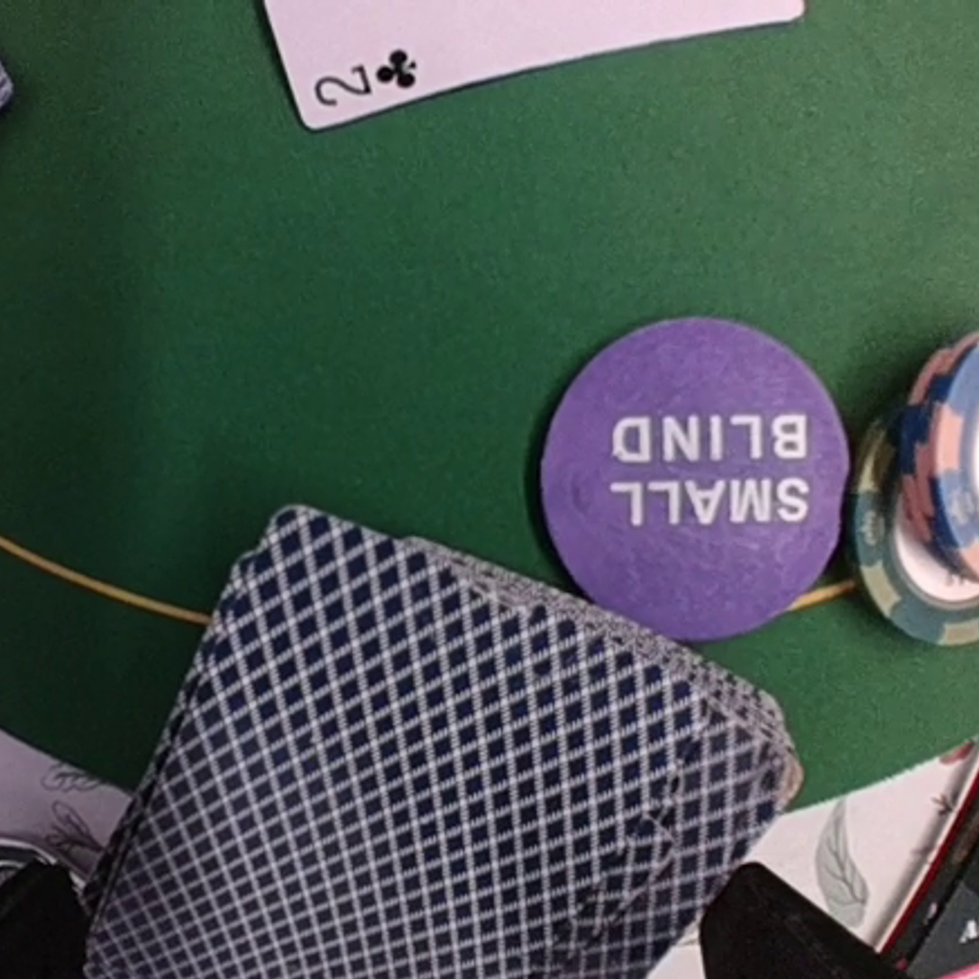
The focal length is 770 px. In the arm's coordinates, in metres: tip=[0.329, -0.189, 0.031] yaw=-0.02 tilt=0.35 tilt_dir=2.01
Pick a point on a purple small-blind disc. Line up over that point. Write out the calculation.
Purple small-blind disc: pixel (694, 459)
Going straight down, the gripper lands at: (399, 895)
Error right in the image ~ 0.040 m
Error up in the image ~ 0.059 m
Image right, in the arm's axes = (cos(yaw), sin(yaw)) = (cos(-0.02), sin(-0.02)) = (1.000, -0.020)
Image up, in the arm's axes = (-sin(yaw), cos(yaw)) = (0.020, 1.000)
Move = error right * image right + error up * image up = 0.040 * (1.000, -0.020) + 0.059 * (0.020, 1.000) = (0.041, 0.058) m
Target = tip + move = (0.329, -0.189) + (0.041, 0.058) = (0.370, -0.131) m
Distance to move = sqrt(0.041**2 + 0.058**2) = 0.071 m
Lined up before moving (within 0.02 m)? 0.071 >= 0.02, so no
